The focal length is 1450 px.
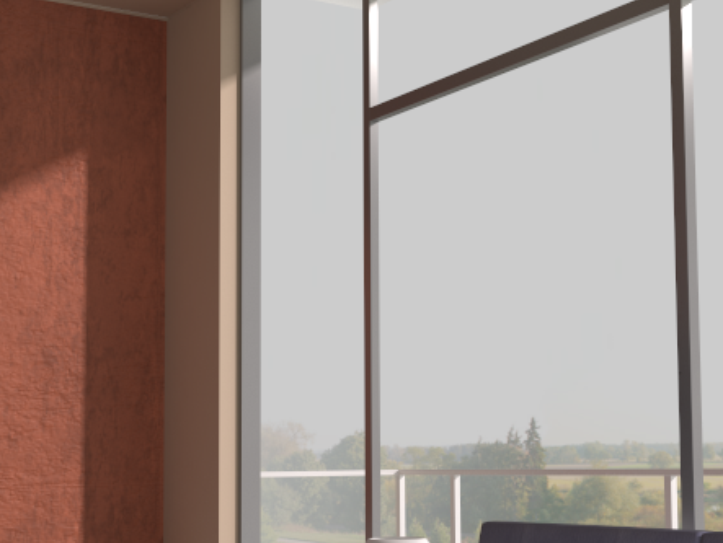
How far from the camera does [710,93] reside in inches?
897

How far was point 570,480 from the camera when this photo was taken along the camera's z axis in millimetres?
22340

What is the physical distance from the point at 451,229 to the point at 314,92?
321 centimetres

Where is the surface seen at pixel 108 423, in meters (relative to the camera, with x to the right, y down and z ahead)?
(-1.10, 0.66, 6.39)

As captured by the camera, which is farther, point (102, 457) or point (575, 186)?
point (575, 186)

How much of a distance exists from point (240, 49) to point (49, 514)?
2.14m

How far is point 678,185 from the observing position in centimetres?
385

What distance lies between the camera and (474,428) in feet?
74.5

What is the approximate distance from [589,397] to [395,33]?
669cm

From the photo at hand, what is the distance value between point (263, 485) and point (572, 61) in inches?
330

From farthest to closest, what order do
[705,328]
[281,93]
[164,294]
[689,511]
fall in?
[281,93] → [705,328] → [164,294] → [689,511]

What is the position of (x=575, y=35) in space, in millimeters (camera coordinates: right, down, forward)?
(643, -710, 4341)

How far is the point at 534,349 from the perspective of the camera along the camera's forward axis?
22708 mm

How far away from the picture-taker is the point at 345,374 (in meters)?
23.1

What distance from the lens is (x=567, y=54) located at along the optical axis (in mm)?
23227

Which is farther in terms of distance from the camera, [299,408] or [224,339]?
[299,408]

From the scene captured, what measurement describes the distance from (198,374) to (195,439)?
0.91 ft

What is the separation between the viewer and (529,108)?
2321 centimetres

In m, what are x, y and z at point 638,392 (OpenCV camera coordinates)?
(4.34, 1.89, 22.35)

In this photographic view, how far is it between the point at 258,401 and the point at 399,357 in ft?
55.7

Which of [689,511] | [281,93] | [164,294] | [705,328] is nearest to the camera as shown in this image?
[689,511]

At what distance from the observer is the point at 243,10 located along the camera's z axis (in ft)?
20.6

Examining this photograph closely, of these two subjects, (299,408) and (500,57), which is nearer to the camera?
(500,57)
